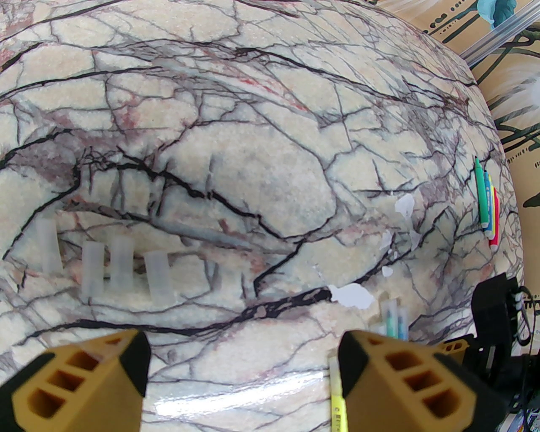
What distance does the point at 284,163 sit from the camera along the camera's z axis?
223mm

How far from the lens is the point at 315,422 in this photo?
0.594ft

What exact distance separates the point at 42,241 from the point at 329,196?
22.6 centimetres

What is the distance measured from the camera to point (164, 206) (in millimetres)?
188

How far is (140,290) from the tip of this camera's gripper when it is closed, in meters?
0.10

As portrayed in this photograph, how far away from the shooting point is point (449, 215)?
283 millimetres

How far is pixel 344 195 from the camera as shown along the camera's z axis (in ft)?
0.77

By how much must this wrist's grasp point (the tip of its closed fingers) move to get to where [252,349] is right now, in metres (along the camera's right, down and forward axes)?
(0.010, 0.056, 0.091)

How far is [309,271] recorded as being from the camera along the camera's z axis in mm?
209

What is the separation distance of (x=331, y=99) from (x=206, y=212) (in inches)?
6.69

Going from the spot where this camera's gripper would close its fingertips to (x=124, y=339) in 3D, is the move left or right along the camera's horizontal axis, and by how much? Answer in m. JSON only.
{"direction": "left", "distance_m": 0.034}

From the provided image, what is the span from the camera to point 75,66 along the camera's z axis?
188 mm

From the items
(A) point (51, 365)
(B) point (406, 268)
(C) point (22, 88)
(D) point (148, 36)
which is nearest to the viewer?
(A) point (51, 365)

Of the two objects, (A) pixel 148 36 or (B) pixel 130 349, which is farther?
(A) pixel 148 36

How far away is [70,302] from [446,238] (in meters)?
0.38

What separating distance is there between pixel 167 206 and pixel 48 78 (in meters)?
0.16

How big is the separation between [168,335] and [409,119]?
347 millimetres

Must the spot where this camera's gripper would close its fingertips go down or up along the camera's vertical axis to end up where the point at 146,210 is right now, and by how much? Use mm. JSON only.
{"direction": "up", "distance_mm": 44}

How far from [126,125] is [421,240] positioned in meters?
0.30

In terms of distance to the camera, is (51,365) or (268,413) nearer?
(51,365)

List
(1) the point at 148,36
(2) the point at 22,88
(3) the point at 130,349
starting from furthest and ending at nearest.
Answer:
(1) the point at 148,36 > (2) the point at 22,88 > (3) the point at 130,349

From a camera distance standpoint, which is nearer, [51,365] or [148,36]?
[51,365]

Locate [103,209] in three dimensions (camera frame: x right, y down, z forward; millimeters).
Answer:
(-97, 2, 175)

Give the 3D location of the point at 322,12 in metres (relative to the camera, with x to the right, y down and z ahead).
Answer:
(0.106, -0.266, 0.300)

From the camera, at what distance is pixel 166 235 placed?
0.18 m

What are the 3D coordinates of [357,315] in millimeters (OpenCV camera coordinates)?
(96, 92, 213)

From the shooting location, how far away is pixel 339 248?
8.72 inches
